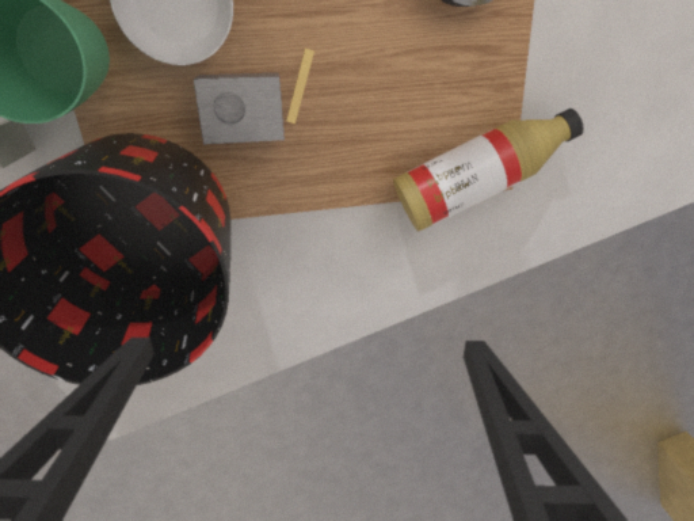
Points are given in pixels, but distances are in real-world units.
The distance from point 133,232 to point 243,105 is 176 mm.
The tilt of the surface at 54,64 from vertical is 90°.
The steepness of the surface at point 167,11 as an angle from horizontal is 0°.
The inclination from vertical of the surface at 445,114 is 90°.
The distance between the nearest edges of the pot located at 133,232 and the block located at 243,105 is 21 mm.
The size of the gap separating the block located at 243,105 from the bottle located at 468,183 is 116 mm.
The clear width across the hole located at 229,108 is 27 mm.
